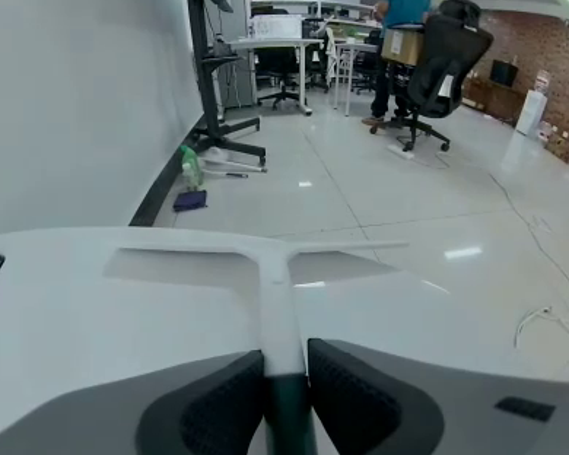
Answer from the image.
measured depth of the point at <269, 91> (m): 3.33
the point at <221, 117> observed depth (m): 2.07
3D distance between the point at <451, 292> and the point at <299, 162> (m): 1.05
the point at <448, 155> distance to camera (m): 1.50
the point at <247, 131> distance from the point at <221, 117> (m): 0.52
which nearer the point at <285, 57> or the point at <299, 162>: point at <299, 162>
